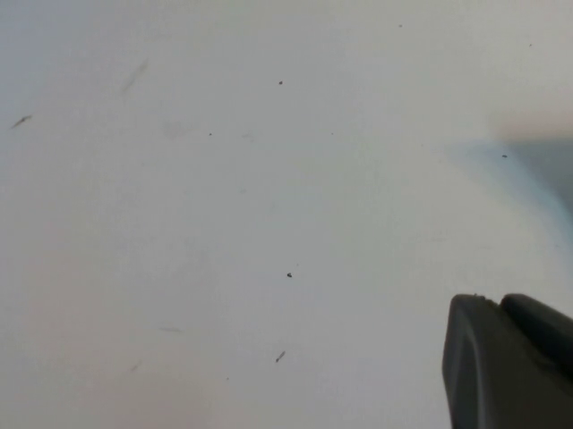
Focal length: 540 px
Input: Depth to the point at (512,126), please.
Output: Approx. 39.2 cm.
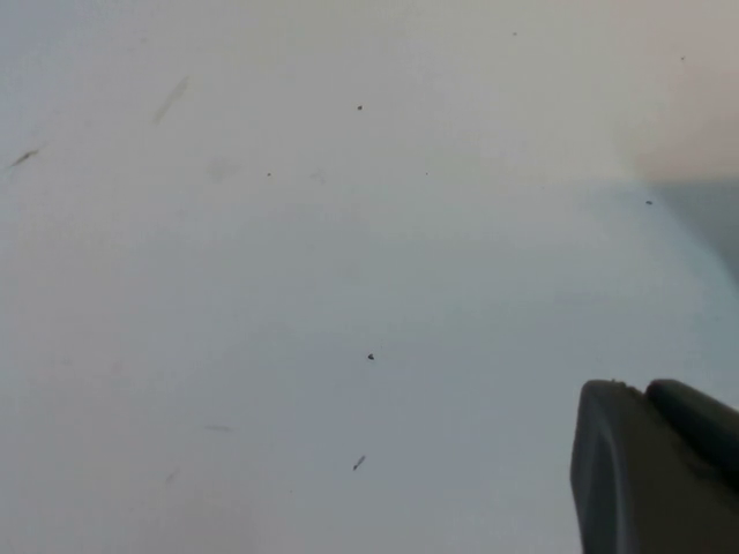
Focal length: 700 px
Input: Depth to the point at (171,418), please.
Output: Approx. 30.2 cm.
